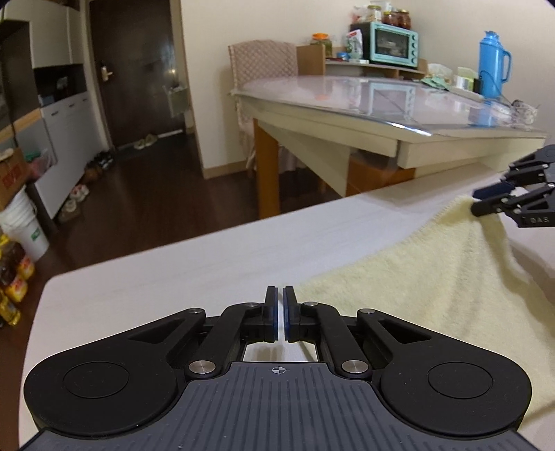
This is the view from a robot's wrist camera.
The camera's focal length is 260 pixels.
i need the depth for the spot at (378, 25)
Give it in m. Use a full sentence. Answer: Relative to the camera, the spot at (378, 25) sits at a depth of 1.210 m.
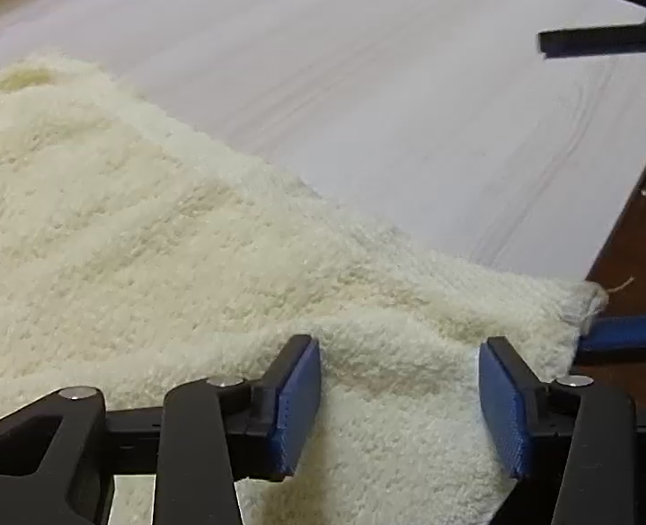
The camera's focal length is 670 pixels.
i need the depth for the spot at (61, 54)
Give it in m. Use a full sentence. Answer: Relative to the camera, the spot at (61, 54) sits at a depth of 0.304 m.
